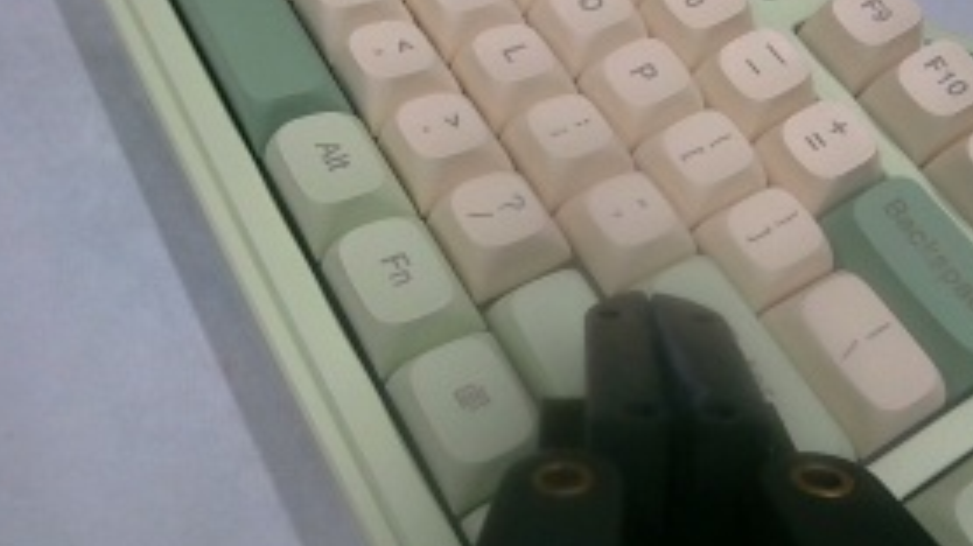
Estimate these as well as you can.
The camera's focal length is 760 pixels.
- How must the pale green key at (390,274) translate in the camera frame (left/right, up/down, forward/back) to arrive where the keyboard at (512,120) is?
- 16 mm right / 28 mm up / 18 mm forward
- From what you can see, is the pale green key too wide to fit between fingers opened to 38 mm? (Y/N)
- N
